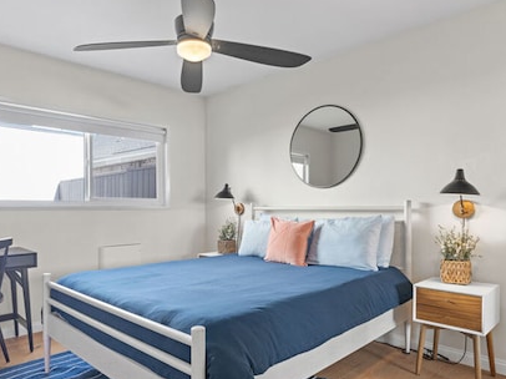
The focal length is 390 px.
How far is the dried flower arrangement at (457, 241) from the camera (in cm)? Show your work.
Opposite edges: (435, 240), (479, 240)
Actual size ≈ 30.9 cm
Size in pixels = 479 − 435 = 44 px
Depth = focal length × actual size / size in pixels = 390 × 30.9 / 44 = 273.9 cm
